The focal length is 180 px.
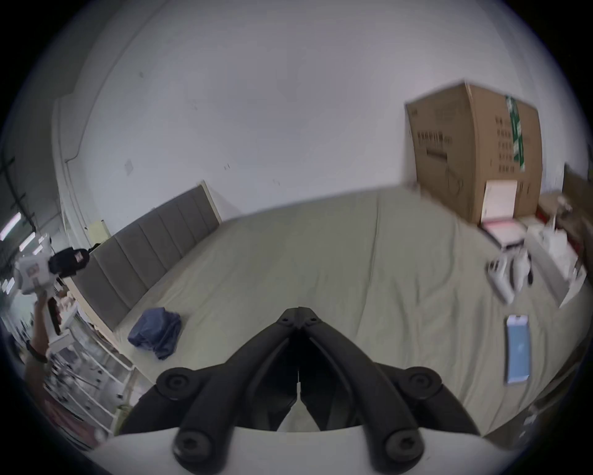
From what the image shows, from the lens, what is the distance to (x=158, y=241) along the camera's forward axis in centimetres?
82.6

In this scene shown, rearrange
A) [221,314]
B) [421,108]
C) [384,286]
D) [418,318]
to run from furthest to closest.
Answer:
[421,108] → [221,314] → [384,286] → [418,318]

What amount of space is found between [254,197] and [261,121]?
21.63 inches

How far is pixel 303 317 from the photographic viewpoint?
9.5cm

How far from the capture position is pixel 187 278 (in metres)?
0.717

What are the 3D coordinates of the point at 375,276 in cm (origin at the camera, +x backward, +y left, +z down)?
(-42.8, -20.9, 10.3)

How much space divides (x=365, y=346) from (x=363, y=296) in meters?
0.132

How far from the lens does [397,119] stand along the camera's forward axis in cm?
78.3

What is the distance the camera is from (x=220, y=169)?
1191 mm

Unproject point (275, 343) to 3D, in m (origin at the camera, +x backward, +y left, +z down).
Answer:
(-0.072, 0.010, 0.049)

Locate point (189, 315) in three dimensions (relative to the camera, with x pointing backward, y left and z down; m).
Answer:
(-0.481, 0.359, 0.259)

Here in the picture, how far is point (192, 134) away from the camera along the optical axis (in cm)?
107.4

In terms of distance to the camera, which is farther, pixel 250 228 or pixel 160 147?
pixel 160 147

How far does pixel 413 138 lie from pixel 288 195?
2.987 ft

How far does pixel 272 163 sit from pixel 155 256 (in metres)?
0.941

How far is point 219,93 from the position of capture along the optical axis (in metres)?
0.882

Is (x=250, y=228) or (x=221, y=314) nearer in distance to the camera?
(x=221, y=314)

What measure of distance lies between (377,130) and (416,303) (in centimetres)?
98.0

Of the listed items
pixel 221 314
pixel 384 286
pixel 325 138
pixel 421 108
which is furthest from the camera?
pixel 325 138

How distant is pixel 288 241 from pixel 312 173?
0.561 meters

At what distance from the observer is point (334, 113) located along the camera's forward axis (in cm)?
86.0

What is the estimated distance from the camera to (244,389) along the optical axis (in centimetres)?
4.3

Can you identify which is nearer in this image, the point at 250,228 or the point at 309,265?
the point at 309,265
